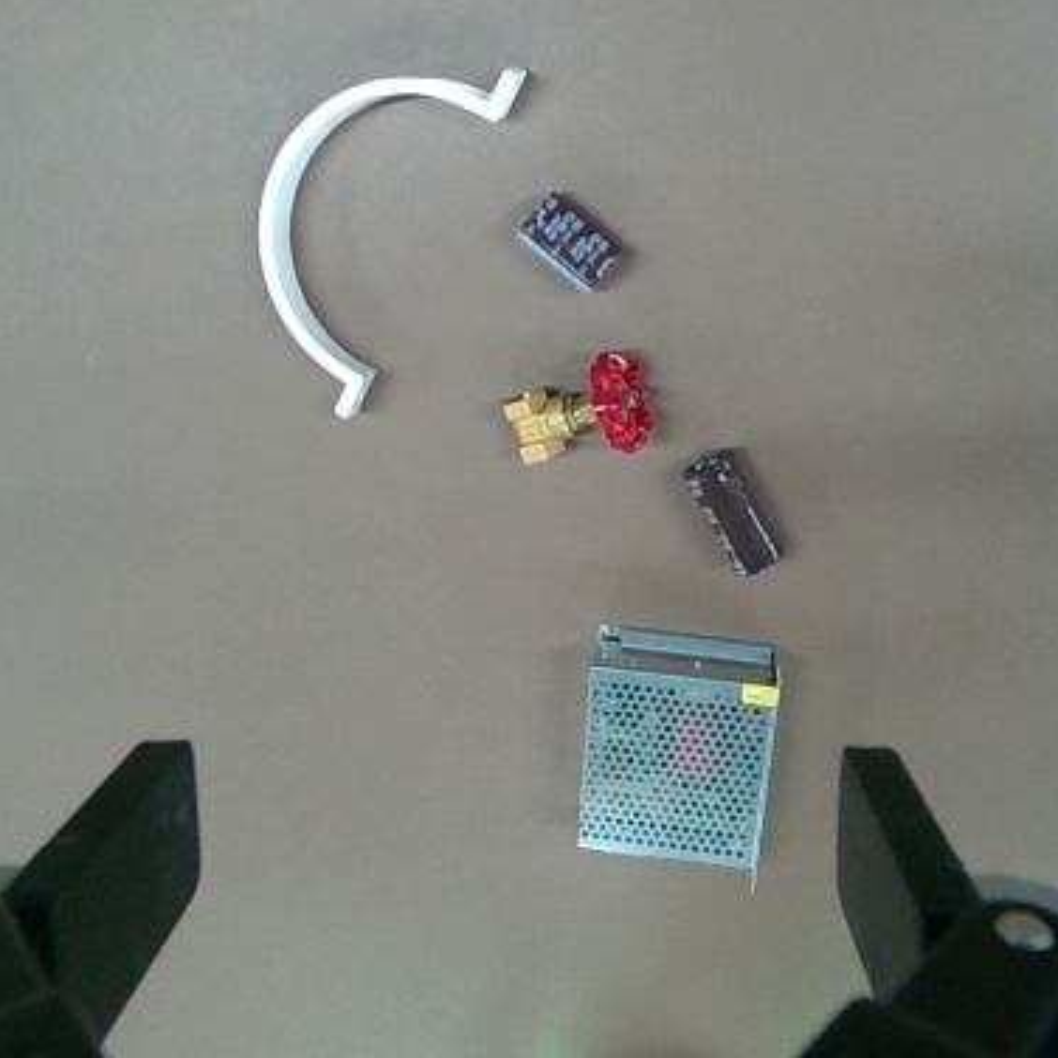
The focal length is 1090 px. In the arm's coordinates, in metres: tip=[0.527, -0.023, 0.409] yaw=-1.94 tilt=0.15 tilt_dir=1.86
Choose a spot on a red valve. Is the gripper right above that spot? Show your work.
Red valve: pixel (623, 395)
Where the gripper would land: (658, 372)
Error right in the picture ≈ -0.016 m
Error up in the picture ≈ -0.006 m
Picture right, in the arm's axes = (cos(yaw), sin(yaw)) = (cos(-1.94), sin(-1.94)) = (-0.361, -0.933)
Picture up, in the arm's axes = (-sin(yaw), cos(yaw)) = (0.933, -0.361)
Move = error right × picture right + error up × picture up = -0.016 × (-0.361, -0.933) + (-0.006) × (0.933, -0.361) = (0.000, 0.017) m
Goal = tip + move = (0.527, -0.023) + (0.000, 0.017) = (0.527, -0.006) m
Length of the move = √(0.000² + 0.017²) = 0.017 m
Lined up (within 0.02 m)? 0.017 < 0.02, so yes
